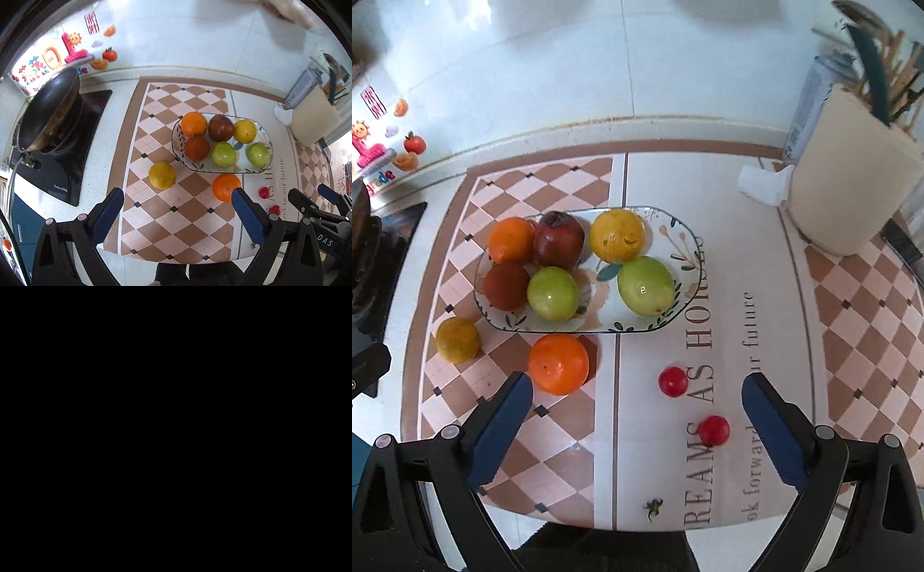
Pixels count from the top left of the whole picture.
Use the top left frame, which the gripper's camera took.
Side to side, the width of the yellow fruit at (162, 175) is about 2.2 inches.
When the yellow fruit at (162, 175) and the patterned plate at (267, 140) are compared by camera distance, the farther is the patterned plate.
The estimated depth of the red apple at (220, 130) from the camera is 11.3 inches.
